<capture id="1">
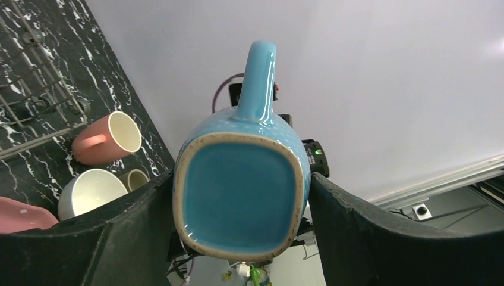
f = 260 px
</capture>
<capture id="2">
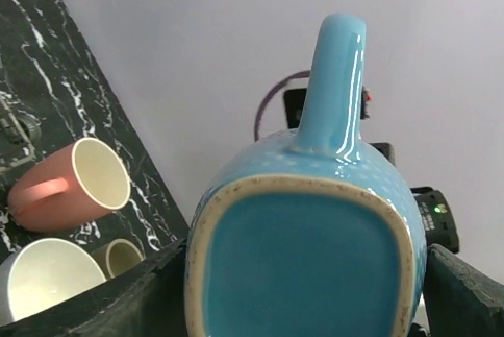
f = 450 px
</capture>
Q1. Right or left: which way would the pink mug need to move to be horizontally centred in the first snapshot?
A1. right

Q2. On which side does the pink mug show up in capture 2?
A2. left

